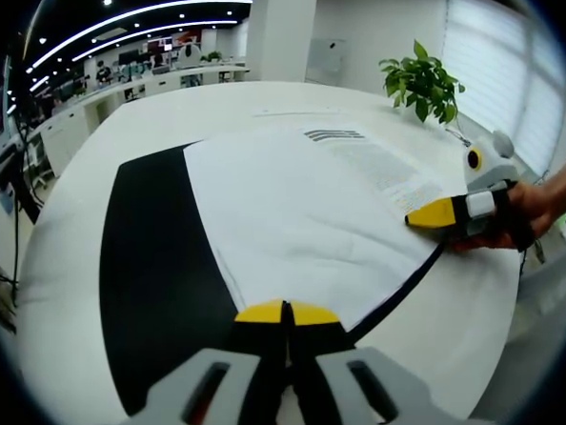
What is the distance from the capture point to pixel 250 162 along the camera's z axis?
0.242 metres

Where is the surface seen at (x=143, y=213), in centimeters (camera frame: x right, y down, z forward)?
(-14.1, 0.2, 16.7)

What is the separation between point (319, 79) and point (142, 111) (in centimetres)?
328.6

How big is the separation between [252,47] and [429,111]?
2.695m

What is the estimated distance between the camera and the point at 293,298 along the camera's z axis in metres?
0.125

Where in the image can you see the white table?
(74, 163)

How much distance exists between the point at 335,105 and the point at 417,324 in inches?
25.47

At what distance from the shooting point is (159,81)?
56.66 inches

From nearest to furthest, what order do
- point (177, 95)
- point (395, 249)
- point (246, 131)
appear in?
point (395, 249) → point (246, 131) → point (177, 95)

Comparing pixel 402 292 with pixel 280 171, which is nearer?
pixel 402 292

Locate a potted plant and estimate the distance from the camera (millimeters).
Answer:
(421, 76), 530 millimeters

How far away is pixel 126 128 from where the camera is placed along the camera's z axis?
1.148 ft

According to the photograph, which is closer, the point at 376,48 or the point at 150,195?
the point at 150,195

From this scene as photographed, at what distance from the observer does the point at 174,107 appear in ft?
1.500

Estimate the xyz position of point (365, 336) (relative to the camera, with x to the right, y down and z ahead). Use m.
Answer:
(0.056, 0.085, 0.109)

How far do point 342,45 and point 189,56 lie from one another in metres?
2.983

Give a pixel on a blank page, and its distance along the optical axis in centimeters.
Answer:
(293, 200), 19.5 centimeters

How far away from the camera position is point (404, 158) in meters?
0.305

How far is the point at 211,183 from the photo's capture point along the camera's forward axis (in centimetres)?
20.8

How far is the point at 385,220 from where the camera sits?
18.2 centimetres
